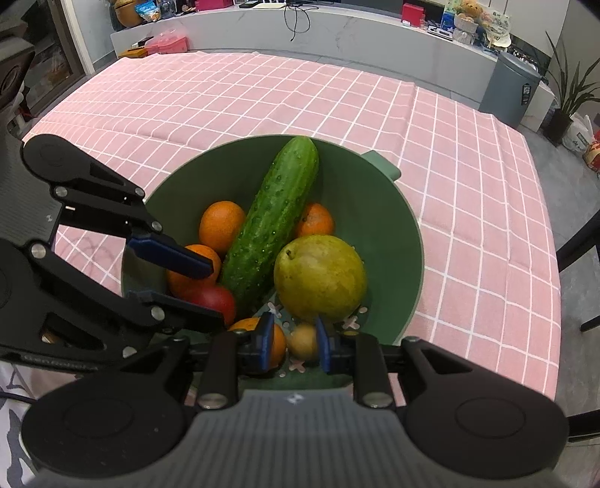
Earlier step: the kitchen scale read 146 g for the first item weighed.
Pick the nearer of the point at (463, 110) and the point at (379, 57). Reply in plain English.
Answer:
In the depth comparison of the point at (463, 110) and the point at (379, 57), the closer one is the point at (463, 110).
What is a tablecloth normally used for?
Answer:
It covers and protects a table.
What is the depth value of the point at (371, 103)? Reply in plain English.
Answer:
The distance between the lens and the point at (371, 103) is 39.5 cm.
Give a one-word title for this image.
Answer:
Produce
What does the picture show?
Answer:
Black robotic grippers reach toward a green basin of fruit and a cucumber on a table with a pink checked cloth.
is the small pale-yellow fruit at (302, 340) nearer to camera compared to the point at (195, 357)
True or false?
Answer:
False.
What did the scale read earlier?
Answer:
146 g
